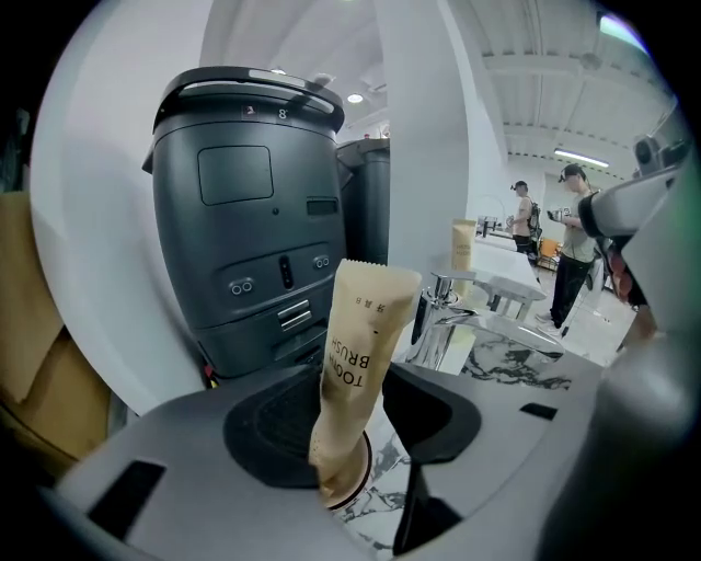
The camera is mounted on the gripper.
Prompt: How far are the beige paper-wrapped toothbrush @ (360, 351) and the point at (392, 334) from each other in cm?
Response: 1.8 centimetres

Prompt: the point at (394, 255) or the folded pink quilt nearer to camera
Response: I don't see any folded pink quilt in this image.

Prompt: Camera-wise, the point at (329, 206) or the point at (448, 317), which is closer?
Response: The point at (448, 317)

